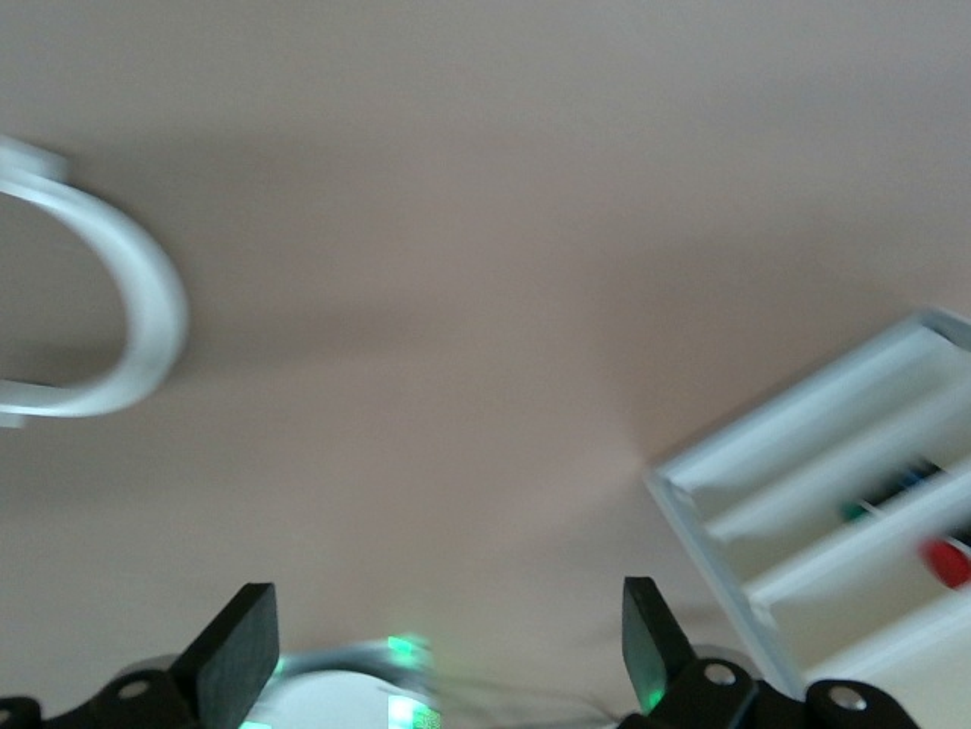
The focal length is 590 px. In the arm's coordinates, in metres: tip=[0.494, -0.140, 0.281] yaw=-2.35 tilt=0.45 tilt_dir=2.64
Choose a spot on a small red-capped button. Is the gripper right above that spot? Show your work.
Small red-capped button: pixel (949, 564)
Going straight down, the gripper lands at: (417, 255)
Gap right in the image: about 0.357 m
Gap up in the image: about -0.198 m
Image right, in the arm's axes = (cos(yaw), sin(yaw)) = (cos(-2.35), sin(-2.35)) = (-0.703, -0.711)
Image up, in the arm's axes = (-sin(yaw), cos(yaw)) = (0.711, -0.703)
Move = gap right * image right + gap up * image up = 0.357 * (-0.703, -0.711) + (-0.198) * (0.711, -0.703) = (-0.392, -0.115) m
Target = tip + move = (0.494, -0.140) + (-0.392, -0.115) = (0.102, -0.255) m
Distance to move = sqrt((-0.392)^2 + (-0.115)^2) = 0.409 m
Lined up (within 0.02 m)? 0.409 >= 0.02, so no
